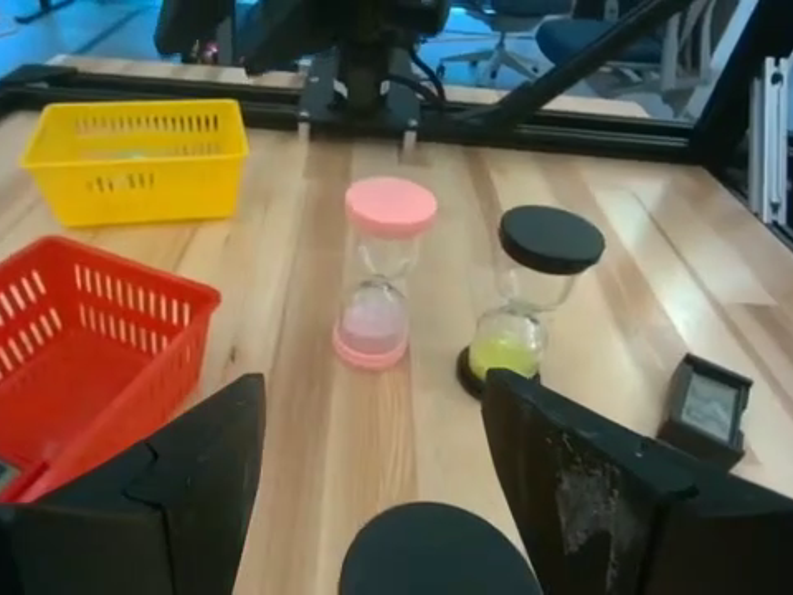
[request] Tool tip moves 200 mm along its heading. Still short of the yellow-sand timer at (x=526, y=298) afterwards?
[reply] no
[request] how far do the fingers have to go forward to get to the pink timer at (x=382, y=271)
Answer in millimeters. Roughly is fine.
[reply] around 166 mm
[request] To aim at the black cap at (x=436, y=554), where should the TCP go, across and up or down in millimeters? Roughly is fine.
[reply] 15 mm to the right / 43 mm down
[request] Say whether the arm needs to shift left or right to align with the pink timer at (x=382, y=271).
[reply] right
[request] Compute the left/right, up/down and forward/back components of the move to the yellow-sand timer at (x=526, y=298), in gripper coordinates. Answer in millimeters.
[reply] 82 mm to the right / 29 mm down / 143 mm forward
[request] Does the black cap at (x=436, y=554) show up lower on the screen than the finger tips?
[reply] yes
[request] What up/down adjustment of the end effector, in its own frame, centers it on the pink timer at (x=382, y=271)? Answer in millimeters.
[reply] 23 mm down
